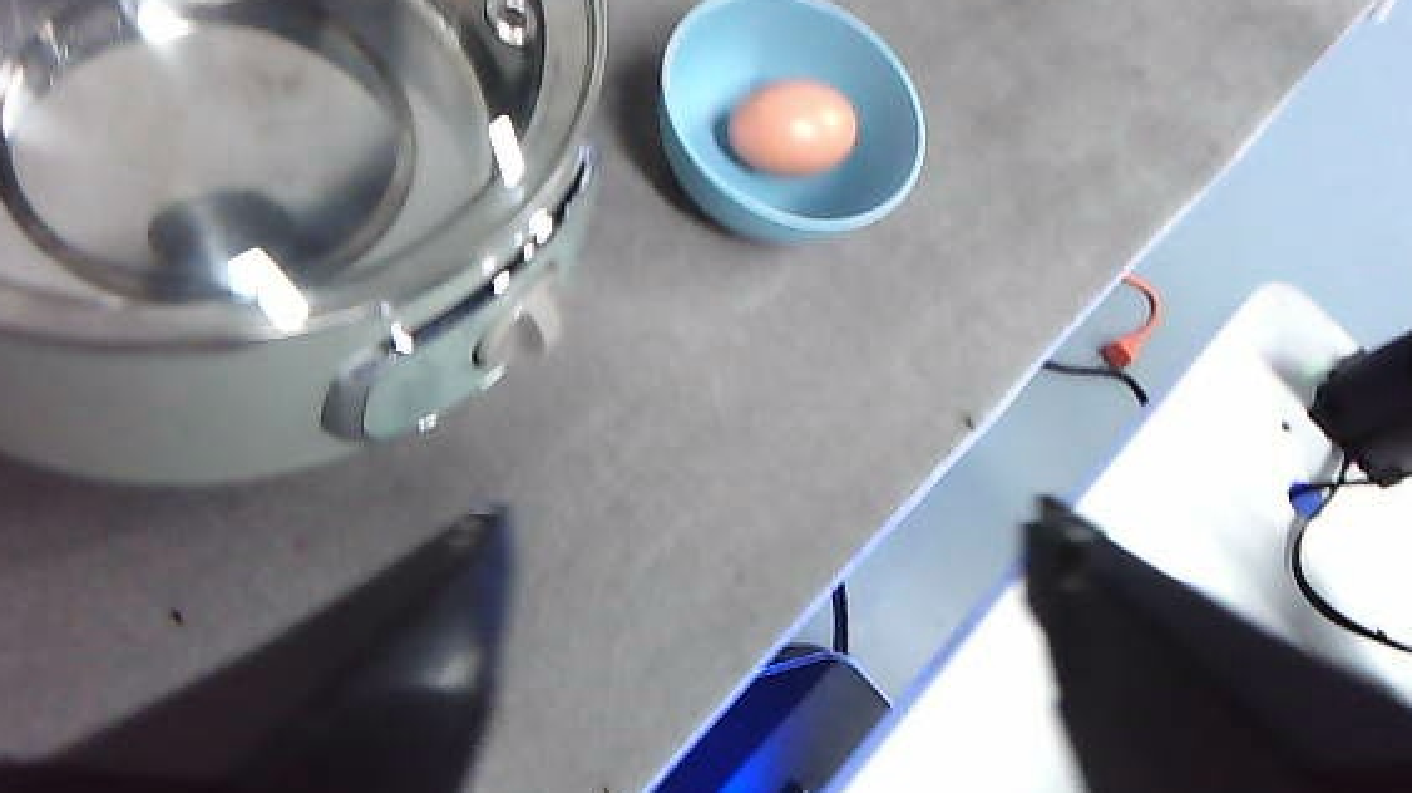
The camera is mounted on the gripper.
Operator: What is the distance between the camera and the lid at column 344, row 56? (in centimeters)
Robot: 44.2 centimeters
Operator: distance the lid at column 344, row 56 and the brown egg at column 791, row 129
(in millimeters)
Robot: 179 millimeters
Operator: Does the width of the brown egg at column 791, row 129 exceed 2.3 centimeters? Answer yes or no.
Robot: yes
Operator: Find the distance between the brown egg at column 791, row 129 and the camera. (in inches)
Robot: 19.0 inches
